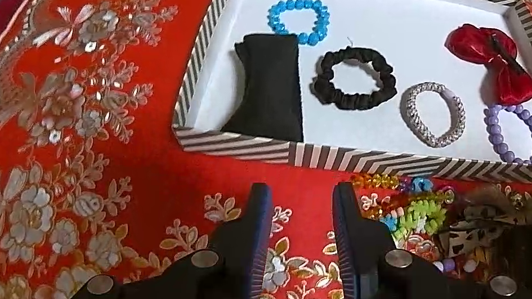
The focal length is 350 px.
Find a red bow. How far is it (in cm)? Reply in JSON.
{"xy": [489, 47], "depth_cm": 30.7}
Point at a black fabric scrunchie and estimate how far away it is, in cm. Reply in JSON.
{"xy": [326, 93], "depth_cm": 27.0}
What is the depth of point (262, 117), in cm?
22.6
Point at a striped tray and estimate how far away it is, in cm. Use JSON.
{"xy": [195, 141], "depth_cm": 22.5}
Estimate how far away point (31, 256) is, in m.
0.180
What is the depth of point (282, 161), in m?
0.236
